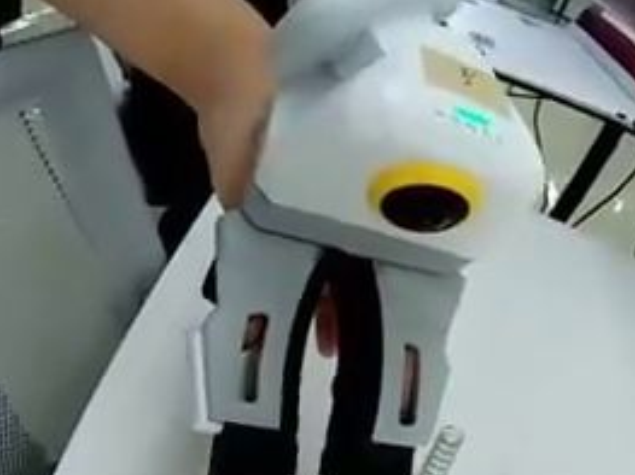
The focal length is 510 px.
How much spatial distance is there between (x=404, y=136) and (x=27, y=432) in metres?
0.248

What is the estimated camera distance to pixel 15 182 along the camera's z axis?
23.5 centimetres

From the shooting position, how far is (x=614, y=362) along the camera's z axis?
1.288 ft

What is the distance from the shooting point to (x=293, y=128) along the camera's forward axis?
0.410ft

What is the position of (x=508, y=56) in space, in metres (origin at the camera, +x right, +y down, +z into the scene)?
(0.202, -0.203, 0.505)

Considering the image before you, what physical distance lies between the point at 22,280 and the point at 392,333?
19.9 cm

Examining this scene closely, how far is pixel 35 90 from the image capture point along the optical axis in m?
0.237

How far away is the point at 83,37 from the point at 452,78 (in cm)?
23.3

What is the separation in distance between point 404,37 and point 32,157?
214 millimetres

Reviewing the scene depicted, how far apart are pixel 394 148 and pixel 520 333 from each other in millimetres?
324

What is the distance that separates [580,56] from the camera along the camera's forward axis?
615mm

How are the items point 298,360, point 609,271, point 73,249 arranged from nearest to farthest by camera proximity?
point 298,360 < point 73,249 < point 609,271

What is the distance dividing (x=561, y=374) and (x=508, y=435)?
3.57 inches

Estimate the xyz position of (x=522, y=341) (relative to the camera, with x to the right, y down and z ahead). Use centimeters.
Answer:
(16.4, 7.8, 37.9)

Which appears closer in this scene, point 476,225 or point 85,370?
point 476,225

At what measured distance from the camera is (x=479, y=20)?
594 millimetres

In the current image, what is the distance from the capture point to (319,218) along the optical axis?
141 mm

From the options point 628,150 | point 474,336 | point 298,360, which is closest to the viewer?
point 298,360

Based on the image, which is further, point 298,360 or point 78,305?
point 78,305

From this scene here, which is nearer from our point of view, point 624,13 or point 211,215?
point 211,215

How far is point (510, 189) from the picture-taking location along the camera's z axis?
4.55 inches

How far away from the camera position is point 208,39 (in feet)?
0.667

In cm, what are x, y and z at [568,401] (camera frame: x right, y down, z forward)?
(19.3, 11.9, 34.2)
